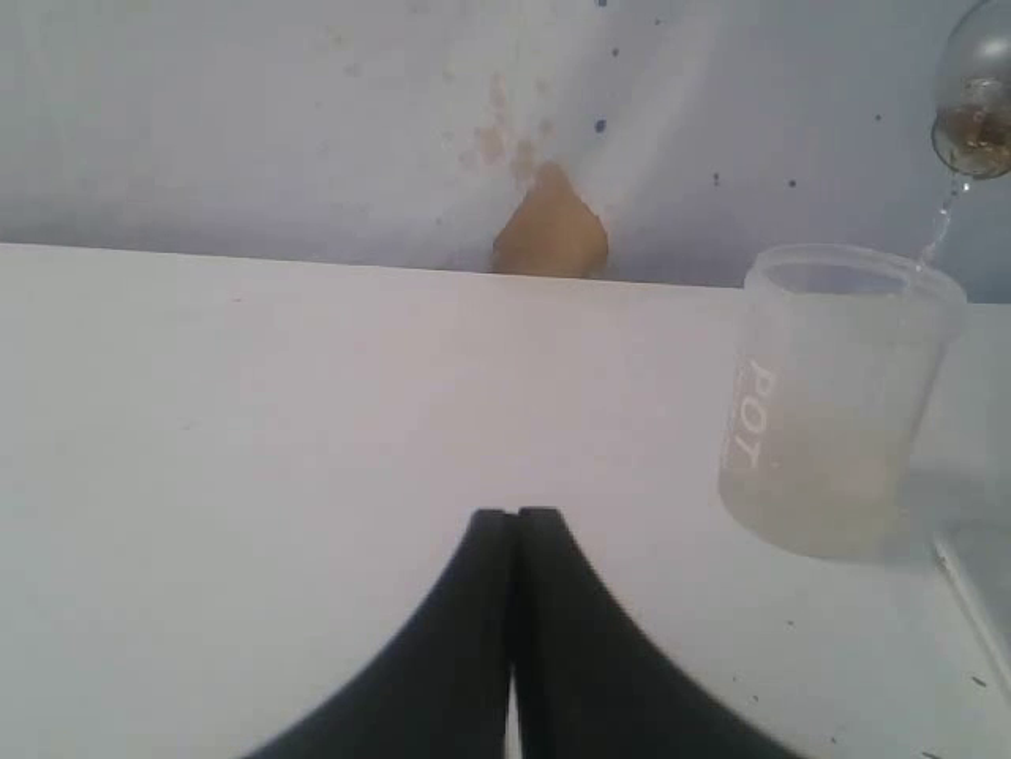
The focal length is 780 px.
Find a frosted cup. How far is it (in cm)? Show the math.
Pixel: (838, 415)
Edges: (773, 543), (870, 251)
Apparent size = √((870 - 773)² + (543 - 251)²) = 308 px
Physical size ≈ 15.3 cm
Distance from the camera = focal length · physical size / apparent size = 780 · 15.3 / 308 = 38.7 cm
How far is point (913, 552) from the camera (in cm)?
40.0
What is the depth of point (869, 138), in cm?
63.0
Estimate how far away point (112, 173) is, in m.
0.668
